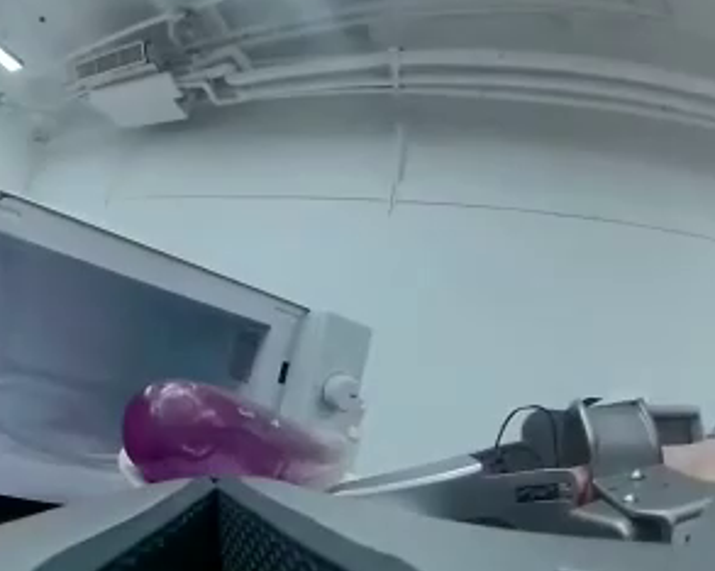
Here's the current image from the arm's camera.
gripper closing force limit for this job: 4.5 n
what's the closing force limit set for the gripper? the gripper's closing force limit is 4.5 n.
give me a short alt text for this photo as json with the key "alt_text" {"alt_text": "wrist camera view of a glossy purple object in front of an open white appliance, with metal gripper parts at the lower right"}
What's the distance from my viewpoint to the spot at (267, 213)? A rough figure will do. 2.4 m
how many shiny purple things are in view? just one
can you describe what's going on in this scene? it's a tilted view from a gripper-mounted camera, with a shiny purple object near the bottom in front of a white, microwave-like appliance. metal and grey mechanical parts show at the lower right. behind it all is a plain pale wall, with pipes and a vented unit up near the ceiling.
